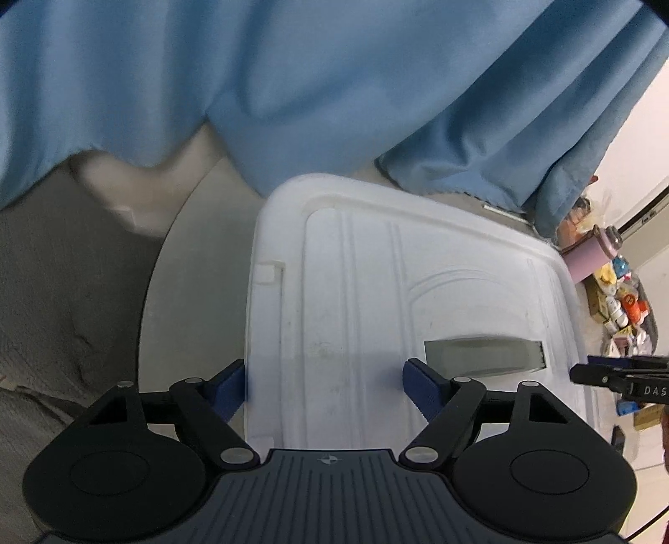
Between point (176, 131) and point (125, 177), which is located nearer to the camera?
point (176, 131)

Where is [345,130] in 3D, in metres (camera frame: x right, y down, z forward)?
(0.019, -0.224, 0.404)

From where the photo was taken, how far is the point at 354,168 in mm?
479

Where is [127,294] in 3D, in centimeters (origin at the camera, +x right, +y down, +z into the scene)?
(-48.4, 1.0, 63.3)

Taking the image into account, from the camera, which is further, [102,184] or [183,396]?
[102,184]

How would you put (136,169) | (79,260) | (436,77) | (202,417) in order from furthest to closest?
(136,169)
(79,260)
(436,77)
(202,417)

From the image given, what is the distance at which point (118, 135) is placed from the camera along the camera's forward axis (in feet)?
1.301

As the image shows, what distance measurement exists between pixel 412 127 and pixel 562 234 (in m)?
0.586

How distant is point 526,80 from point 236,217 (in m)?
0.515

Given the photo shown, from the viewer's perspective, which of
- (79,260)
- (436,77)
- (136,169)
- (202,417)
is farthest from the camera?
(136,169)

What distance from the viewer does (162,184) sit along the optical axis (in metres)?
0.689

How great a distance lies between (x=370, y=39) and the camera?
0.999ft

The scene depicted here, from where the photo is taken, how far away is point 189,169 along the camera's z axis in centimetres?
64.6

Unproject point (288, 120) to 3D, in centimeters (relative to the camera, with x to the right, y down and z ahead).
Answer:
(-6.3, -24.2, 40.2)

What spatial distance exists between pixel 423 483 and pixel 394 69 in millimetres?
436

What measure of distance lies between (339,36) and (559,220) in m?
0.627

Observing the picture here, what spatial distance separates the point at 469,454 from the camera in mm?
61

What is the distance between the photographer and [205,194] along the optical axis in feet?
1.463

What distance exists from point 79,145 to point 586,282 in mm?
1232

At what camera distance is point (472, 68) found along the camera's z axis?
304 mm

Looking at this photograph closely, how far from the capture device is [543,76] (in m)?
0.325

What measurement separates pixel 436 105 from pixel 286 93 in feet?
0.686

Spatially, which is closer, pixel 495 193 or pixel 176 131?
pixel 176 131
